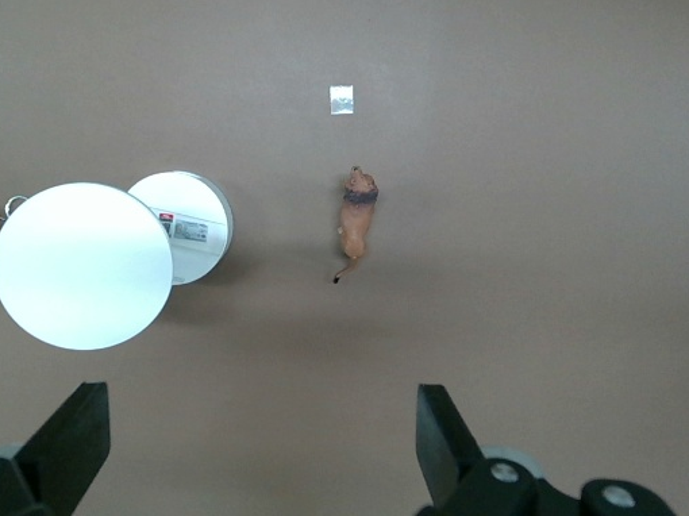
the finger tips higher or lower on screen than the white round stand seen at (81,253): lower
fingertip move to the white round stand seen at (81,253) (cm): left: 13.6; up: 0.8; forward: 19.0
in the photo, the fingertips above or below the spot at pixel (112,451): above
